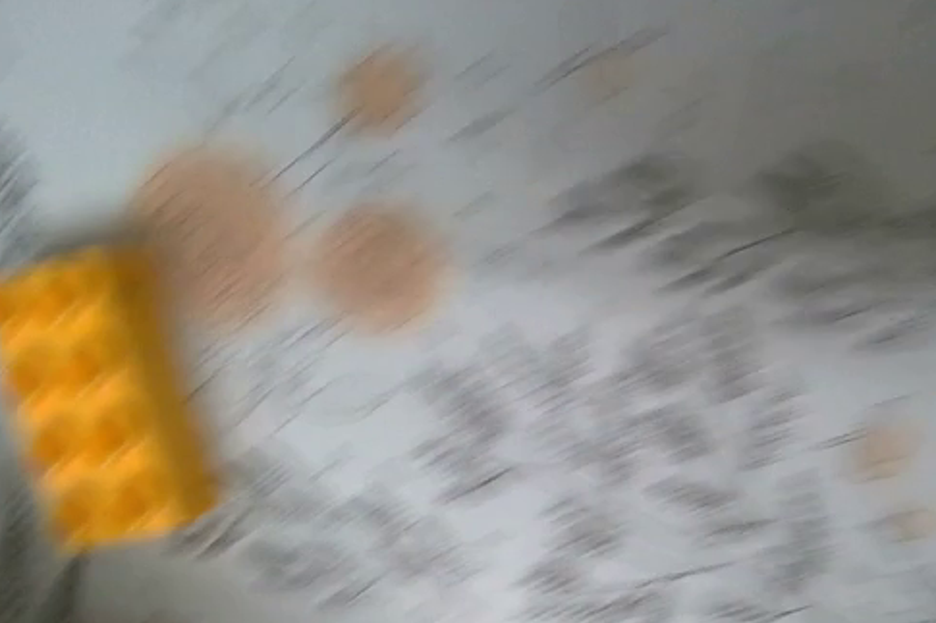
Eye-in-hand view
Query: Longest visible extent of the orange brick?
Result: Approximately 6.5cm
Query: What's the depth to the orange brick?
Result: Approximately 16.5cm
